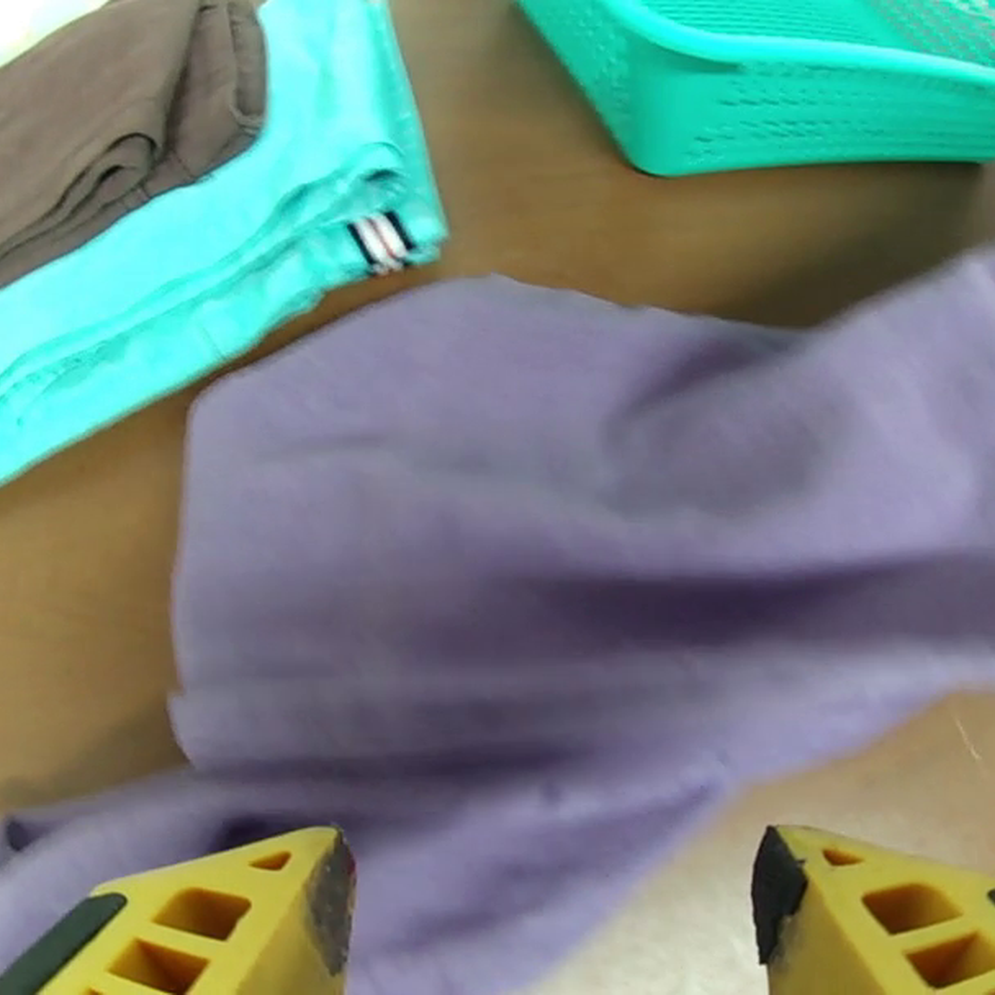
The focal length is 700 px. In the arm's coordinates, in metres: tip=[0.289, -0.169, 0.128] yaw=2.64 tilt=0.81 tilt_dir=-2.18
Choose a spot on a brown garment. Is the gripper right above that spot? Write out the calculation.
Brown garment: at (138, 99)
Going straight down, the gripper lands at: (536, 804)
Gap right in the picture ≈ -0.169 m
Gap up in the picture ≈ 0.235 m
Picture right, in the arm's axes = (cos(yaw), sin(yaw)) = (cos(2.64), sin(2.64)) = (-0.877, 0.481)
Picture up, in the arm's axes = (-sin(yaw), cos(yaw)) = (-0.481, -0.877)
Move = gap right × picture right + gap up × picture up = -0.169 × (-0.877, 0.481) + 0.235 × (-0.481, -0.877) = (0.035, -0.287) m
New position = tip + move = (0.289, -0.169) + (0.035, -0.287) = (0.324, -0.456) m
Distance to move = √(0.035² + (-0.287)²) = 0.289 m
Lined up (within 0.02 m)? 0.289 ≥ 0.02, so no
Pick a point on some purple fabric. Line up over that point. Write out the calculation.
Purple fabric: at (902, 534)
Going straight down, the gripper lands at: (536, 804)
Gap right in the picture ≈ 0.084 m
Gap up in the picture ≈ 0.062 m
Picture right, in the arm's axes = (cos(yaw), sin(yaw)) = (cos(2.64), sin(2.64)) = (-0.877, 0.481)
Picture up, in the arm's axes = (-sin(yaw), cos(yaw)) = (-0.481, -0.877)
Move = gap right × picture right + gap up × picture up = 0.084 × (-0.877, 0.481) + 0.062 × (-0.481, -0.877) = (-0.103, -0.014) m
New position = tip + move = (0.289, -0.169) + (-0.103, -0.014) = (0.186, -0.183) m
Distance to move = √((-0.103)² + (-0.014)²) = 0.104 m
Already lined up (within 0.02 m)? 0.104 ≥ 0.02, so no
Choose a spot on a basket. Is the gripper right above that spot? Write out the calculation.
Basket: at (697, 84)
Going straight down, the gripper lands at: (536, 804)
Gap right in the picture ≈ 0.049 m
Gap up in the picture ≈ 0.229 m
Picture right, in the arm's axes = (cos(yaw), sin(yaw)) = (cos(2.64), sin(2.64)) = (-0.877, 0.481)
Picture up, in the arm's axes = (-sin(yaw), cos(yaw)) = (-0.481, -0.877)
Move = gap right × picture right + gap up × picture up = 0.049 × (-0.877, 0.481) + 0.229 × (-0.481, -0.877) = (-0.153, -0.177) m
New position = tip + move = (0.289, -0.169) + (-0.153, -0.177) = (0.136, -0.346) m
Distance to move = √((-0.153)² + (-0.177)²) = 0.234 m
Lined up (within 0.02 m)? 0.234 ≥ 0.02, so no
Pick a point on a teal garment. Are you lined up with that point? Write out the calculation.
Teal garment: at (184, 285)
Going straight down, the gripper lands at: (536, 804)
Gap right in the picture ≈ -0.130 m
Gap up in the picture ≈ 0.162 m
Picture right, in the arm's axes = (cos(yaw), sin(yaw)) = (cos(2.64), sin(2.64)) = (-0.877, 0.481)
Picture up, in the arm's axes = (-sin(yaw), cos(yaw)) = (-0.481, -0.877)
Move = gap right × picture right + gap up × picture up = -0.130 × (-0.877, 0.481) + 0.162 × (-0.481, -0.877) = (0.036, -0.205) m
New position = tip + move = (0.289, -0.169) + (0.036, -0.205) = (0.325, -0.374) m
Distance to move = √(0.036² + (-0.205)²) = 0.208 m
Lined up (within 0.02 m)? 0.208 ≥ 0.02, so no
